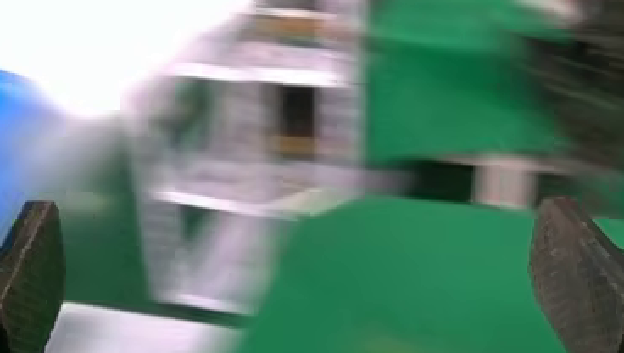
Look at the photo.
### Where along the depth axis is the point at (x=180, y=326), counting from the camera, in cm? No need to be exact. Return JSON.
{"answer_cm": 84}

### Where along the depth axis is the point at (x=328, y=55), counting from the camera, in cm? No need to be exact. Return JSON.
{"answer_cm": 161}

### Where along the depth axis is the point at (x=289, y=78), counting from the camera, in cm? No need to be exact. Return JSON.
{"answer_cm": 156}

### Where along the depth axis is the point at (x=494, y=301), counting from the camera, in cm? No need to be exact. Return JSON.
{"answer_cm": 70}

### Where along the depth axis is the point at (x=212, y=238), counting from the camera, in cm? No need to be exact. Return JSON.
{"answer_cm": 218}

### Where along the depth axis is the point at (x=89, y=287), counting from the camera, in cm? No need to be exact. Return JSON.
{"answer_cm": 207}

